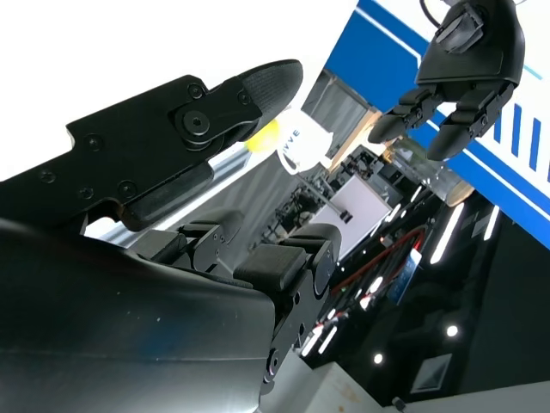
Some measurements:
[INFO] far object point (x=395, y=200) vs point (x=65, y=113): point (x=395, y=200)
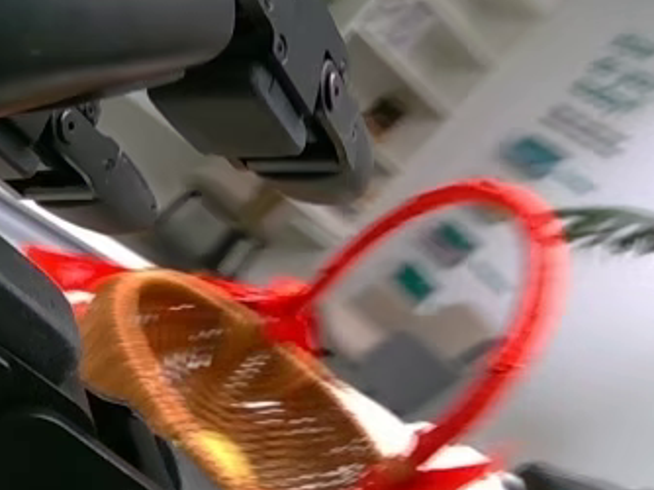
[INFO] far object point (x=18, y=389) vs point (x=515, y=432): point (x=515, y=432)
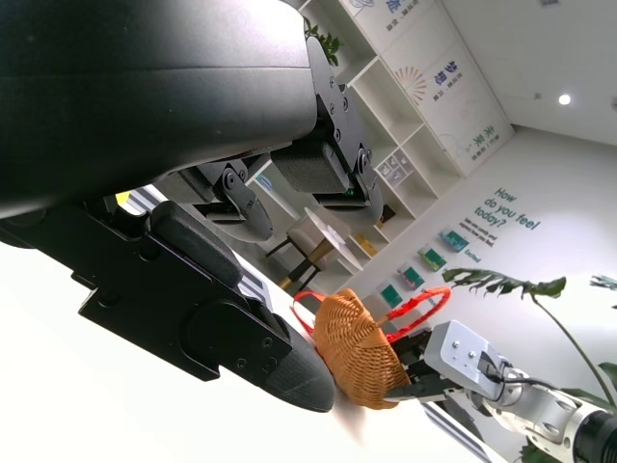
[INFO] far object point (x=68, y=391) vs point (x=602, y=224): point (x=602, y=224)
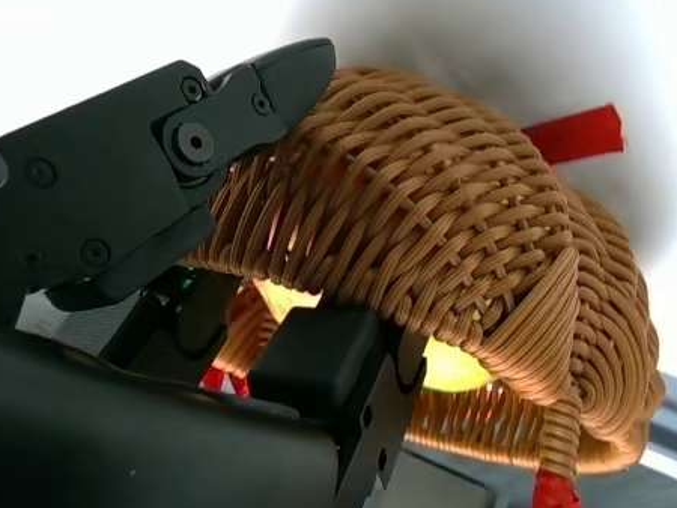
[INFO] far object point (x=670, y=107) vs point (x=205, y=48): point (x=205, y=48)
